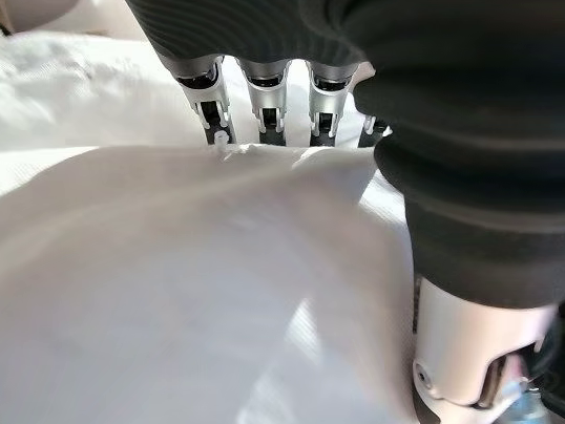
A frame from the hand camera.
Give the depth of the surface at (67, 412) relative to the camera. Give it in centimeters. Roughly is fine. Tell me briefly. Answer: The z-distance from the camera to the surface at (67, 412) is 12 centimeters.
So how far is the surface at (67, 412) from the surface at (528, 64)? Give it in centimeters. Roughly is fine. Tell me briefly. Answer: The surface at (528, 64) lies at a distance from the surface at (67, 412) of about 17 centimeters.
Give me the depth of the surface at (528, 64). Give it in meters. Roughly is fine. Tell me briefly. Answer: Seen from the camera, the surface at (528, 64) lies at a depth of 0.05 meters.
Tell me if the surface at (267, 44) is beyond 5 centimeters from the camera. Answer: yes
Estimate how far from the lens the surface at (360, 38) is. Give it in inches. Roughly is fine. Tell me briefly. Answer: The surface at (360, 38) is at a depth of 3 inches.
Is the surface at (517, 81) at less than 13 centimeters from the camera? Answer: yes
